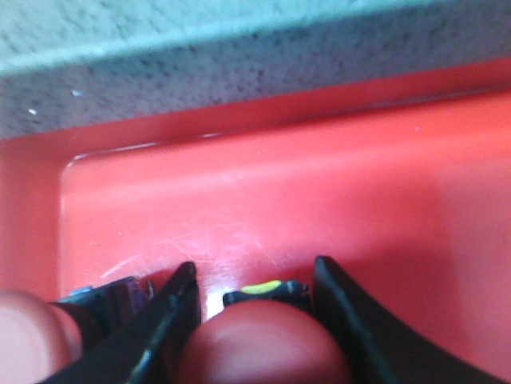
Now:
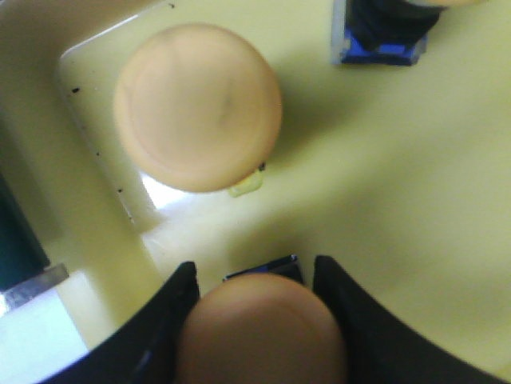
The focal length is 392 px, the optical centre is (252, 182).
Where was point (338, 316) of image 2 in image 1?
on the gripper
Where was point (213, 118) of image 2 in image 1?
out of view
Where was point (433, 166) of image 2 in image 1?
out of view
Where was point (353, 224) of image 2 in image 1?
out of view
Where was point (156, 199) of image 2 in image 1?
out of view
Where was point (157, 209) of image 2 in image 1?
out of view
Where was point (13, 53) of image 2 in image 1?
out of view
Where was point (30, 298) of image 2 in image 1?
out of view
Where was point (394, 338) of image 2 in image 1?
on the gripper
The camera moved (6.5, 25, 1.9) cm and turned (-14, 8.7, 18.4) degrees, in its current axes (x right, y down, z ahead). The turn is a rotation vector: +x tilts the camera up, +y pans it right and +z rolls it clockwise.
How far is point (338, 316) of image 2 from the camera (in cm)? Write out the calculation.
Same point in image 1: it moves with the camera, so can't triangulate
Estimated depth ≈ 8.9 cm
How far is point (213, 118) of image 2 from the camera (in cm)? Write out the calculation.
Same point in image 1: out of view, so can't triangulate
Estimated depth ≈ 9.0 cm
